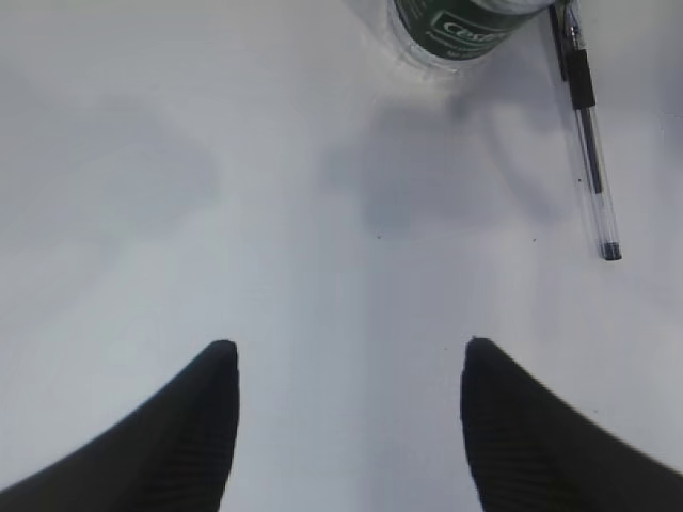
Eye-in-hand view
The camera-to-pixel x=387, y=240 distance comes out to 0.272 metres.
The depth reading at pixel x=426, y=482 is 0.277 metres.
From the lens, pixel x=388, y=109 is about 0.270 metres away.
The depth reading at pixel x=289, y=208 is 0.265 metres.
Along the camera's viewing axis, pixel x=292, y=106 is 0.264 metres out.
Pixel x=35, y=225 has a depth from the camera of 0.250 metres.
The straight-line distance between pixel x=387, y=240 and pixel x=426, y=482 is 0.129 metres.
